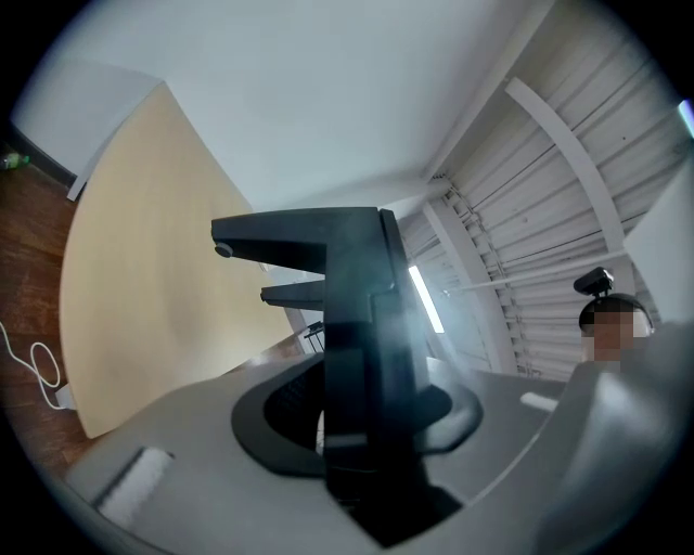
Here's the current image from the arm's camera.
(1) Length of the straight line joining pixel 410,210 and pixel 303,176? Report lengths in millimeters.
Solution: around 1464 mm
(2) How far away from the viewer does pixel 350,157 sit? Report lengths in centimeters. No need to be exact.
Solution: around 101 cm
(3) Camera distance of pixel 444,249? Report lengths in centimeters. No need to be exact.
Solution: around 243 cm
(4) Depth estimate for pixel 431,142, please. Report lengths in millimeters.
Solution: around 1103 mm
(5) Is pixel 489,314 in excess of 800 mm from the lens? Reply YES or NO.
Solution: YES
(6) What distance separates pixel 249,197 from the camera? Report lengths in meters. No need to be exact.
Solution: around 0.95 m
